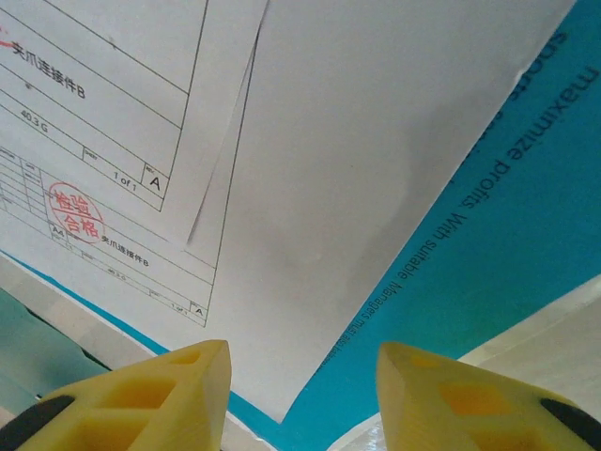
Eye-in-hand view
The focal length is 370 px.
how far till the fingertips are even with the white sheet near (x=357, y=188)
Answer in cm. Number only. 1.7
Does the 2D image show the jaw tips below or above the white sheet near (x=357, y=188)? below
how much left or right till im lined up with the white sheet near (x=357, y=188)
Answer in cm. right: 1.3
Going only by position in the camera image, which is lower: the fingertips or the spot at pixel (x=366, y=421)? the spot at pixel (x=366, y=421)
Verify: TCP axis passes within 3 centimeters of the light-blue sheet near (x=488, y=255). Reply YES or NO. NO
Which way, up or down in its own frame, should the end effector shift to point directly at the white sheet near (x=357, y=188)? up
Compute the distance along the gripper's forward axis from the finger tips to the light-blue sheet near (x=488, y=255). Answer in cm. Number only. 0.7
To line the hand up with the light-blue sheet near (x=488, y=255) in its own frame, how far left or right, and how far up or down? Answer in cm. right: 4.4 / up: 2.6
